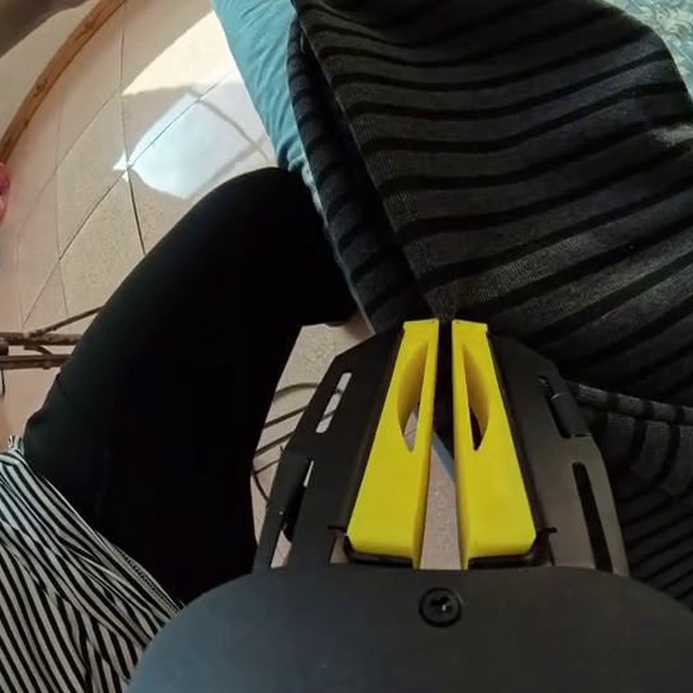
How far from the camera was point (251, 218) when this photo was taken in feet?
1.004

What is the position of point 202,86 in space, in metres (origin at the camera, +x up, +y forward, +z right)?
(1.088, 1.260, -0.694)

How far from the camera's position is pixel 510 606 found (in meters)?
0.041

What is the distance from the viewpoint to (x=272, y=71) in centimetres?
35.2

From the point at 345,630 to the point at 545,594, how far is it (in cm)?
3.1

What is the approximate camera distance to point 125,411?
0.854 ft

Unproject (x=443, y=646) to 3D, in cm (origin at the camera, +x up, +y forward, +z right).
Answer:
(-4.4, 3.9, 1.1)

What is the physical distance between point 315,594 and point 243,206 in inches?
12.50

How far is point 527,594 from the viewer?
0.042m

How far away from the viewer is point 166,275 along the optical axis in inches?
11.48

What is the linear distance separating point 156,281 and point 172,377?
0.082 m

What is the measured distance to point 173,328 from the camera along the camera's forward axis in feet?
0.941

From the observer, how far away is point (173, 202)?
4.040 feet

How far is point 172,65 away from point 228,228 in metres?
1.847

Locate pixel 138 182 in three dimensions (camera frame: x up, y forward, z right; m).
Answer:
(0.673, 1.336, -0.938)

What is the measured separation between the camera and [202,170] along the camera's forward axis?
1197mm
